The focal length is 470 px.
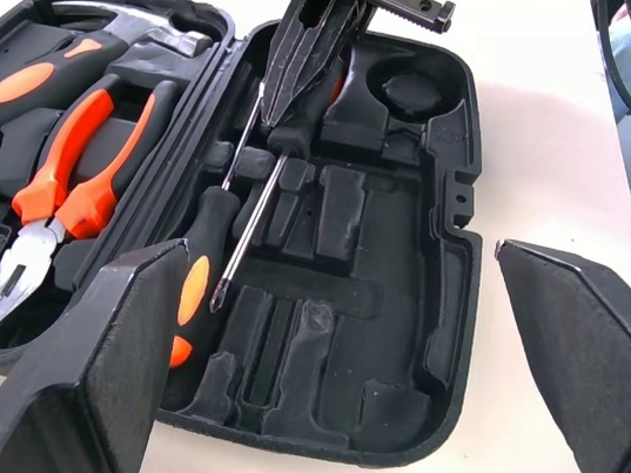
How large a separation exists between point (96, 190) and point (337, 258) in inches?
4.46

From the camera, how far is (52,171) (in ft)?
0.695

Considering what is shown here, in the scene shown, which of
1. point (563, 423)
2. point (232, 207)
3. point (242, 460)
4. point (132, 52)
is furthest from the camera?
point (132, 52)

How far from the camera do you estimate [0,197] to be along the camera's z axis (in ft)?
0.699

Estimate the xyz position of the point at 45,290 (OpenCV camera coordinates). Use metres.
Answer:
(-0.112, 0.022, 0.189)

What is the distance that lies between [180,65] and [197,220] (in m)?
0.112

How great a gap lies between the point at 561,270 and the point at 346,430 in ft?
0.372

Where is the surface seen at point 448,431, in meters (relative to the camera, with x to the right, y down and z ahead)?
(0.044, 0.065, 0.155)

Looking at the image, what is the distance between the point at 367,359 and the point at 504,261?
0.099 meters

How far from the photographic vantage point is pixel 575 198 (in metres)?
0.254

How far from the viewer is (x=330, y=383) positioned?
0.182 metres

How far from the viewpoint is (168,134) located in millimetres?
230

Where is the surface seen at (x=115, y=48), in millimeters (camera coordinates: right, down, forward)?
(-117, -111, 267)

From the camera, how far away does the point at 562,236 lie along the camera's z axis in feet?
0.786

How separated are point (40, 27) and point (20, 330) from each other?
0.201m

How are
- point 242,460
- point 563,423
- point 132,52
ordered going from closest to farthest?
point 563,423 < point 242,460 < point 132,52

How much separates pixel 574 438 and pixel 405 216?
0.531ft

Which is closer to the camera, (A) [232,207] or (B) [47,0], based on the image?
(A) [232,207]

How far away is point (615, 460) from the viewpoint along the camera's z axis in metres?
0.067

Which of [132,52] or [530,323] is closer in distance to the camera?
[530,323]

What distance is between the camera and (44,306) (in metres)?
0.187

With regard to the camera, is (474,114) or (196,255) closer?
(196,255)

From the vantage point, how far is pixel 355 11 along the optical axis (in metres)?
0.228
